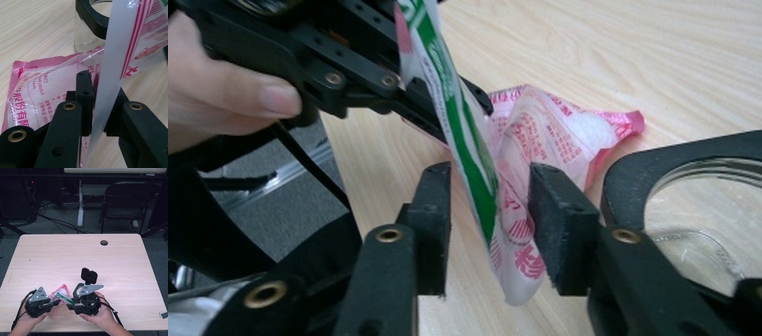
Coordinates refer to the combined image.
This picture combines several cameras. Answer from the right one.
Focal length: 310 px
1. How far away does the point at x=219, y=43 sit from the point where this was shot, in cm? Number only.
12.5
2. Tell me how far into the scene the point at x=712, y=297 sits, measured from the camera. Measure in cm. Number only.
6.2
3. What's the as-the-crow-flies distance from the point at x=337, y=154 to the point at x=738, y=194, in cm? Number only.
31.0
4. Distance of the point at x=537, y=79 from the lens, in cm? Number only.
28.0
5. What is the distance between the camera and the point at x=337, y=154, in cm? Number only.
29.6
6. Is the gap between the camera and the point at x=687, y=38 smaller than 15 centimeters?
No.
